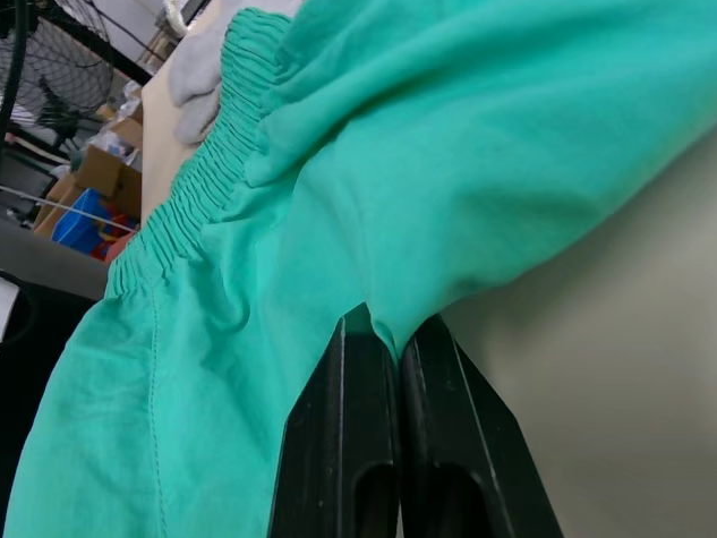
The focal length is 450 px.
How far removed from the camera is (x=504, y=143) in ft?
0.253

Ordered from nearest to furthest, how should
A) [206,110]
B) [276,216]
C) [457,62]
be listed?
[457,62], [276,216], [206,110]

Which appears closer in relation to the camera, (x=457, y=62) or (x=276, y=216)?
(x=457, y=62)

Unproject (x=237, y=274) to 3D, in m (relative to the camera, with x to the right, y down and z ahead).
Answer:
(-0.041, 0.002, 0.148)

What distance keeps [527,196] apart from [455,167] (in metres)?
0.013

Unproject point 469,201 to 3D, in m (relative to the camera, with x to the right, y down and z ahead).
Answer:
(0.019, -0.011, 0.074)

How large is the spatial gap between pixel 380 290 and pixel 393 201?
0.017 meters

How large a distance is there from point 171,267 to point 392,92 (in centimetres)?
10.8

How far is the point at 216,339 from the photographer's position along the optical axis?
133 mm

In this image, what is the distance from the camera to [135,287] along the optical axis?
0.569ft

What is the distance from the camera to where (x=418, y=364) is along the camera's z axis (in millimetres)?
68

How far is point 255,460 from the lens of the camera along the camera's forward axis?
0.345 ft

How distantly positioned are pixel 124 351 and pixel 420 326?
0.121 m

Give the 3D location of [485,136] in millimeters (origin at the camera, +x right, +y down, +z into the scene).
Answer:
(23, -24, 79)

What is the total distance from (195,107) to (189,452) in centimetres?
32.8

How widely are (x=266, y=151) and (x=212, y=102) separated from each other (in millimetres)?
222

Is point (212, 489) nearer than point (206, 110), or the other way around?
point (212, 489)

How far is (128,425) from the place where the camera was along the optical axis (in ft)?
0.420

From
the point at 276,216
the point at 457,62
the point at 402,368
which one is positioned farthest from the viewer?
the point at 276,216

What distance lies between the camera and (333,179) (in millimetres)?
105

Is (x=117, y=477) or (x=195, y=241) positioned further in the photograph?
(x=195, y=241)

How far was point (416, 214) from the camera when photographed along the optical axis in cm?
7.6

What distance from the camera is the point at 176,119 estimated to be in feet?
1.330
